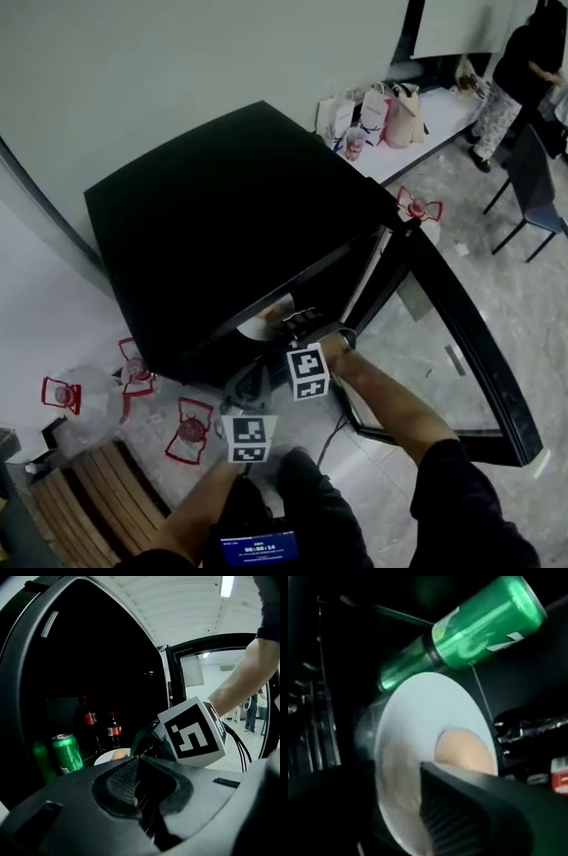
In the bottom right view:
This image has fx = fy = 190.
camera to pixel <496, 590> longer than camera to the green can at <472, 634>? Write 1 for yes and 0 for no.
0
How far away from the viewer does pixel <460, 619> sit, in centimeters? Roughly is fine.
Roughly 18 centimeters.
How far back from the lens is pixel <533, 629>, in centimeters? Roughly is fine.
Roughly 16 centimeters.
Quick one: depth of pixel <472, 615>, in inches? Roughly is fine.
Roughly 7 inches.
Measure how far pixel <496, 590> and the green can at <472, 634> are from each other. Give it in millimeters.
Roughly 48 millimeters.
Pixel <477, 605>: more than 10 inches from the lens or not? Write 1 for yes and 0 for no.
0
